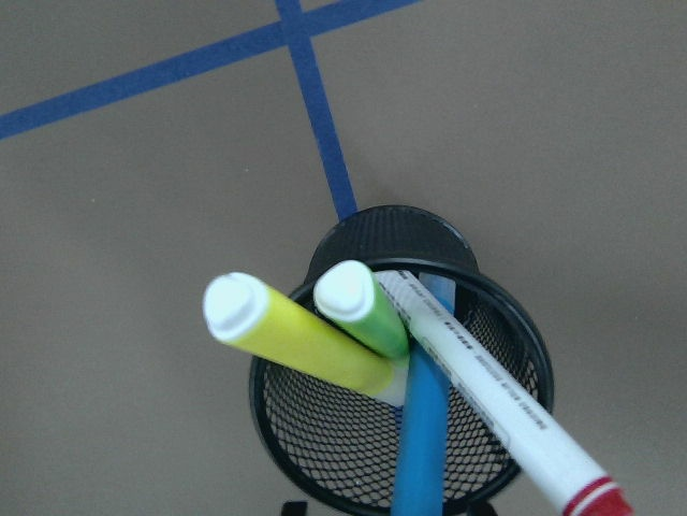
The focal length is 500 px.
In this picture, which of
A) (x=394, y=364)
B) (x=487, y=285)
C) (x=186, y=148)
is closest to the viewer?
(x=487, y=285)

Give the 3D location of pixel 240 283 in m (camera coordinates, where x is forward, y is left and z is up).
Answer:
(0.106, 0.022, -0.006)

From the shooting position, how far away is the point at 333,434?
7.26 inches

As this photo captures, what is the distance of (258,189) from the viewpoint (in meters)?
0.230

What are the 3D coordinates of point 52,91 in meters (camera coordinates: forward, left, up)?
(0.225, 0.133, 0.075)

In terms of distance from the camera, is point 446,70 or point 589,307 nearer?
point 446,70

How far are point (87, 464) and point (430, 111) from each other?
0.268 metres

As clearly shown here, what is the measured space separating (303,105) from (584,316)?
0.163 m

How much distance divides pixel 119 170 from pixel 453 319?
171 mm

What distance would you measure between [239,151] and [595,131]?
0.510 feet

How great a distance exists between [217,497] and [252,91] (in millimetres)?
221

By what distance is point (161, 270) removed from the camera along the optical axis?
0.804ft

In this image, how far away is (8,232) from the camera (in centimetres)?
24.6

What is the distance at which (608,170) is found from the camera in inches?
8.48

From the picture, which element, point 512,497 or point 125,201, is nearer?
point 125,201

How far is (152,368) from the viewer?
261 mm

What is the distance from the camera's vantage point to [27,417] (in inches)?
10.90

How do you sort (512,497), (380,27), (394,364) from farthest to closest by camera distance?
(512,497) > (380,27) > (394,364)

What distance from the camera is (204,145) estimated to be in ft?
0.742

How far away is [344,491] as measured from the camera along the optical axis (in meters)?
0.170

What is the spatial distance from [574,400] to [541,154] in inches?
4.88

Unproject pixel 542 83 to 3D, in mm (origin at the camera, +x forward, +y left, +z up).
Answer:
(208, -84, 73)

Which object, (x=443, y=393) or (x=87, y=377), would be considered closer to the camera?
(x=443, y=393)
